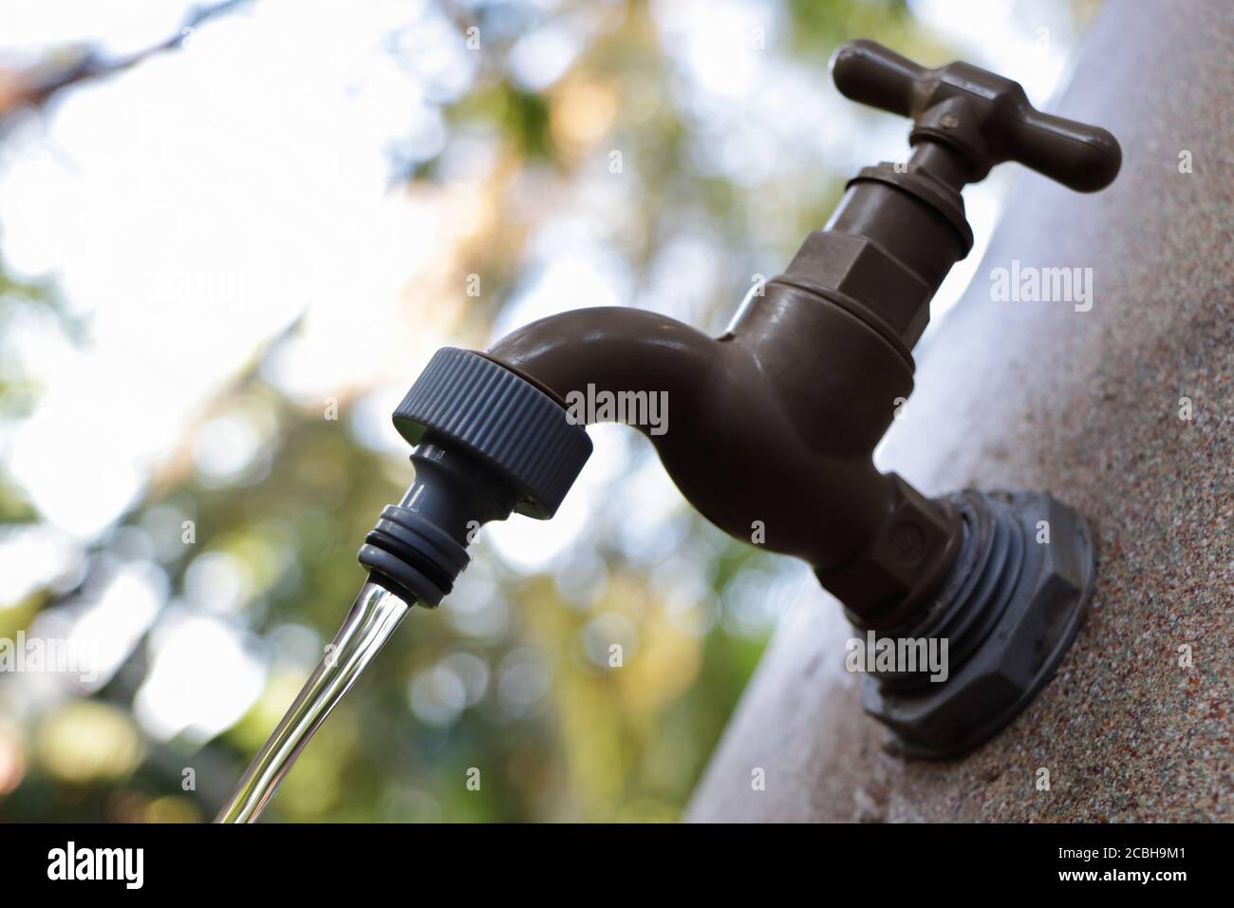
So how far away from us is the ribbed plastic fitting at (468, 468) in this picture?
(a) 13.9 cm (b) 26.8 cm
(b)
In this image, is the outdoor faucet over 70 cm away from the camera?
(a) Yes (b) No
(b)
What distance is the curved tap spout from the camera at?
(a) 4.3 cm (b) 29.9 cm (c) 8.1 cm (d) 15.6 cm
(b)
How far does the curved tap spout at (765, 434) sit from the outdoor faucet at (797, 418)?
0.7 cm
Between the ribbed plastic fitting at (468, 468) and the hexagonal nut at (1002, 649), what's the distance?
(a) 2.1 cm (b) 3.6 cm (c) 6.2 cm (d) 10.6 cm
(d)
Quick one: depth of the tap handle arm?
(a) 143.3 cm (b) 308.7 cm (c) 30.9 cm (d) 66.5 cm
(c)
How much distance separates the camera from the hexagonal nut at (1002, 649)?
(a) 15.1 cm (b) 30.5 cm (c) 61.4 cm
(b)
What's the distance to the surface at (935, 663) from the camera position?
(a) 14.2 cm (b) 21.1 cm (c) 9.5 cm (d) 31.3 cm
(d)
